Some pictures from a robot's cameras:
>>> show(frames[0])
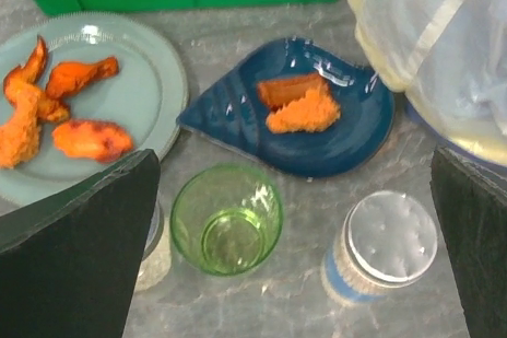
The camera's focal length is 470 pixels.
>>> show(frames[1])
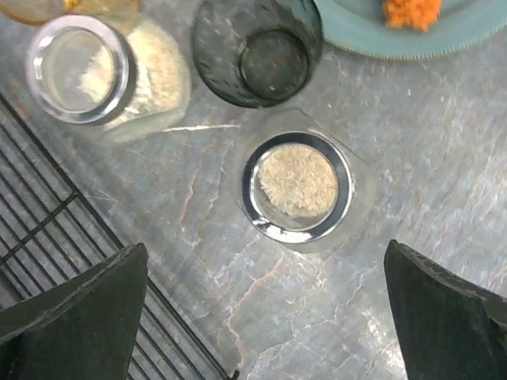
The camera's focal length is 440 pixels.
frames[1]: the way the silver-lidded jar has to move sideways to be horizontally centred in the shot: right.
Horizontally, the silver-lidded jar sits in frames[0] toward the right.
